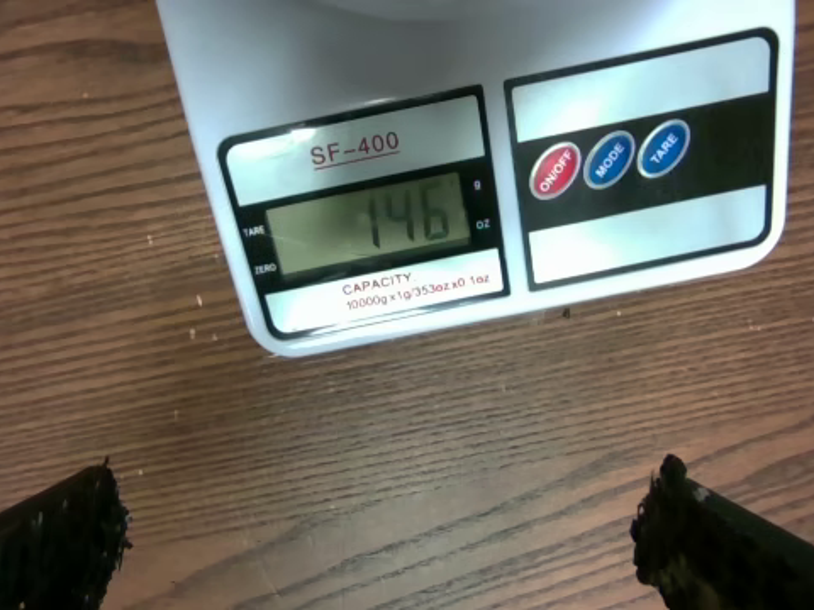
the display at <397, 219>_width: 1.8 cm
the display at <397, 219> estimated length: 5.1 cm
